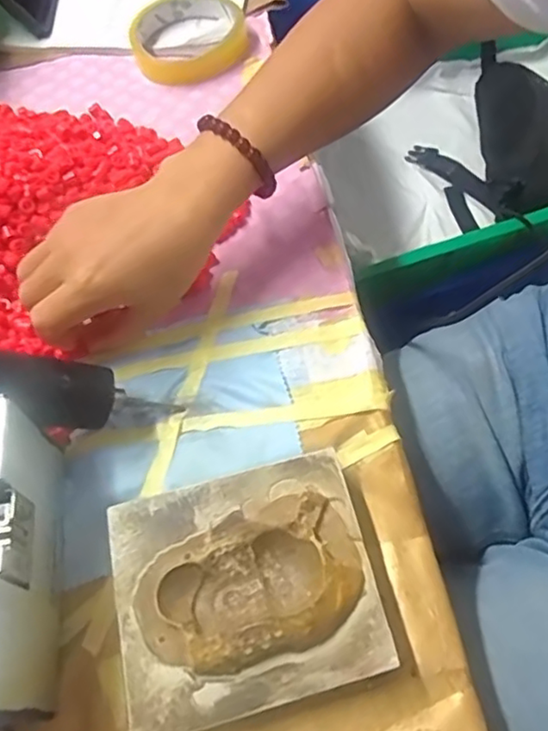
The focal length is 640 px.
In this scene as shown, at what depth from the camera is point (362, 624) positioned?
0.939 ft

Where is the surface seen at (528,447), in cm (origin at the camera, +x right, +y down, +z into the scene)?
(16.4, 5.2, 40.3)

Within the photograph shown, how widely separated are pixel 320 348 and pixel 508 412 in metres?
0.14

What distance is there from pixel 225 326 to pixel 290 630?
18.0cm

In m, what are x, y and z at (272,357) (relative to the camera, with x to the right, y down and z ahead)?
(0.000, -0.005, 0.379)

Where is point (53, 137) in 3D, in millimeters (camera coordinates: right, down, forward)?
(-157, -163, 457)

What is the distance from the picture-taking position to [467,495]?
1.327 feet

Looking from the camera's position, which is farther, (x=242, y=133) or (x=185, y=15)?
(x=185, y=15)

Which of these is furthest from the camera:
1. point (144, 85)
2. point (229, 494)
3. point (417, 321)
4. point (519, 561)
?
point (417, 321)

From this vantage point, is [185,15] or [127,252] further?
[185,15]

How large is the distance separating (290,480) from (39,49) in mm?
459

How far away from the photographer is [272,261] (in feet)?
1.35

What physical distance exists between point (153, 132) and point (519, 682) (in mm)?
424

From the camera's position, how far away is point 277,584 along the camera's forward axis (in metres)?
0.31

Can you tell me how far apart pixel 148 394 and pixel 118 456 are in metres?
0.04

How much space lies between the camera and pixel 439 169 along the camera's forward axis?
2.802 feet

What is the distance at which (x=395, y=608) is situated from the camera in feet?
1.02

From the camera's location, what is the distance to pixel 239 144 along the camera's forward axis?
34.3 cm

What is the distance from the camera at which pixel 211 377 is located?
1.235 feet

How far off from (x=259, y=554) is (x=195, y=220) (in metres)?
0.18

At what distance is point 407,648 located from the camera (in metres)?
0.30

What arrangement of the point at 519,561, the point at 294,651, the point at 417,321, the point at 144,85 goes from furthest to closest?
the point at 417,321 > the point at 144,85 > the point at 519,561 > the point at 294,651

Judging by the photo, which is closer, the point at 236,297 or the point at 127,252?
the point at 127,252
